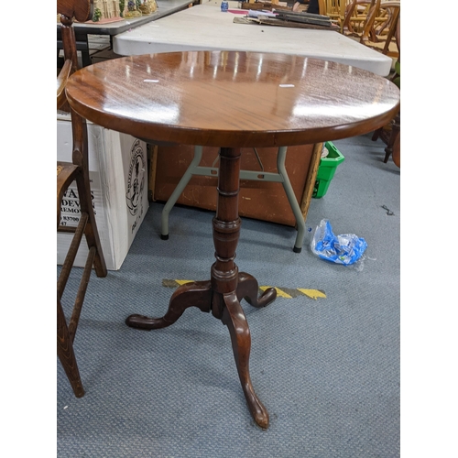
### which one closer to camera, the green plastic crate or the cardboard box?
The cardboard box.

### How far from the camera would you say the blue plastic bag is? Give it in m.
2.1 metres.

